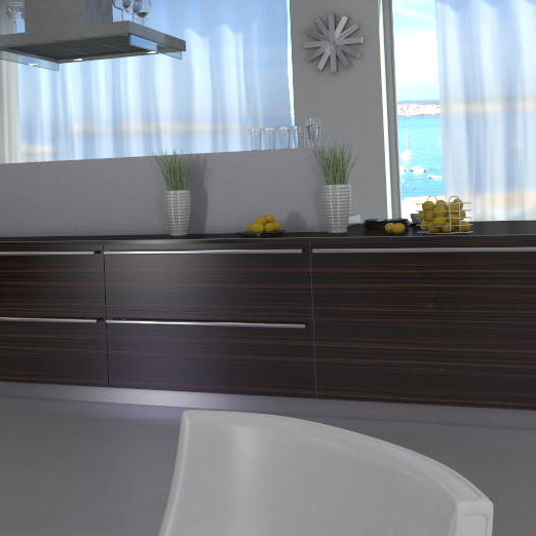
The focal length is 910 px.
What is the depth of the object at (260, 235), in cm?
469.9
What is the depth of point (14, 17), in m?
5.73
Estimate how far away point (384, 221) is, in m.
4.89
